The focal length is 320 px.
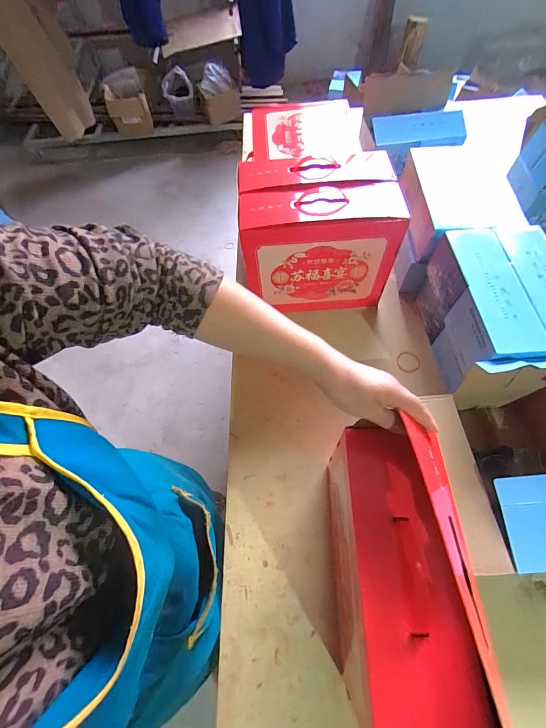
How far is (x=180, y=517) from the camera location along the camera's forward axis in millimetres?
463

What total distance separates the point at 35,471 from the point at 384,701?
1.300ft

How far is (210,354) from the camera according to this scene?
5.213 ft

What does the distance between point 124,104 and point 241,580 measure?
2787 mm

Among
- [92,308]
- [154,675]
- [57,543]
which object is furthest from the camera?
[154,675]

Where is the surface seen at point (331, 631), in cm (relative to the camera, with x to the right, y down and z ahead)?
(10.0, 46.1, 55.6)

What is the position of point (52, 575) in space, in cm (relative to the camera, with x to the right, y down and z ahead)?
(-13.0, 12.4, 18.9)

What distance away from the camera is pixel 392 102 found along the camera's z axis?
1.191 meters

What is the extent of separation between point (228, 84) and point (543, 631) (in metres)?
2.895

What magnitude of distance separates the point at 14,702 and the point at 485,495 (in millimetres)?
631

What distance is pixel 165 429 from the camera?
145.4 cm

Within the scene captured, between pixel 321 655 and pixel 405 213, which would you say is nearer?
pixel 321 655

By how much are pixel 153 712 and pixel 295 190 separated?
840 millimetres

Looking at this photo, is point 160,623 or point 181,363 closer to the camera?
point 160,623

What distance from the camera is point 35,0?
1.598 m

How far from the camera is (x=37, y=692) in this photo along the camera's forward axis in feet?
0.583

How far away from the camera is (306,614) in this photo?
1.862 ft

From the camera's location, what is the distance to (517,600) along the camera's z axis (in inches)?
22.73

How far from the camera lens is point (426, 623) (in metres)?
0.335

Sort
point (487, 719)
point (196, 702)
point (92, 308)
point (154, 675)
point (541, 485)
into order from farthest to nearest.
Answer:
point (196, 702) → point (541, 485) → point (154, 675) → point (487, 719) → point (92, 308)

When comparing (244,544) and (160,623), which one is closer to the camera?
(160,623)

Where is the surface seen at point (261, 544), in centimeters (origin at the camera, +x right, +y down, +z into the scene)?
(-2.2, 34.9, 62.1)

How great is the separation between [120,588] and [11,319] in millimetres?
209
